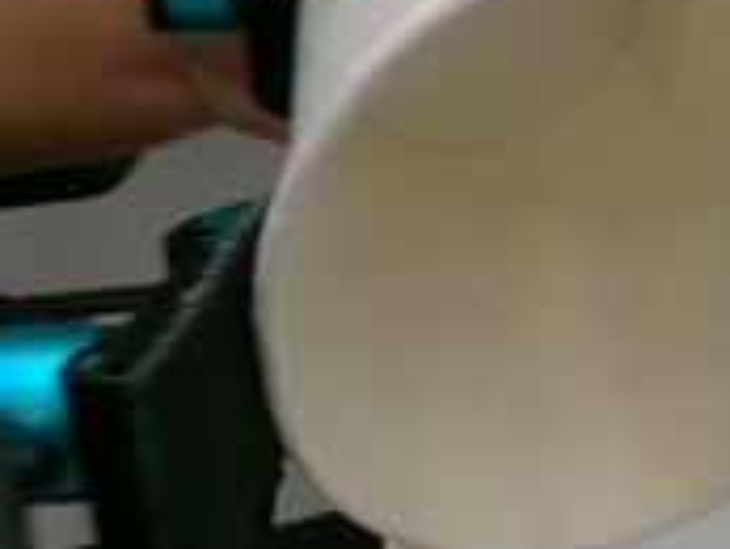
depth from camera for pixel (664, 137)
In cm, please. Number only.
13.3
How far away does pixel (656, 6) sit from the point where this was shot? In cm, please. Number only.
12.5
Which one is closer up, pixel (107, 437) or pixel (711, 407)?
pixel (107, 437)
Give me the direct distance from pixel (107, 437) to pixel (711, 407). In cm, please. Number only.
7.3
